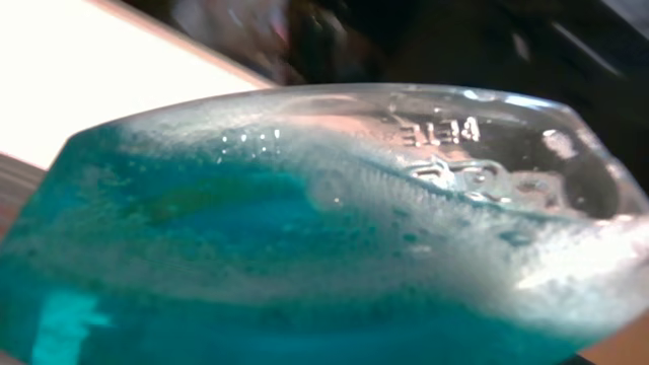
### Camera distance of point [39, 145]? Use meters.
about 0.600 meters

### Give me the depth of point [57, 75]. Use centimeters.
about 57.7 centimeters

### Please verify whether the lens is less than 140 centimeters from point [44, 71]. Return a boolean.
true

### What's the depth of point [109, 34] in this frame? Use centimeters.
about 57.7 centimeters

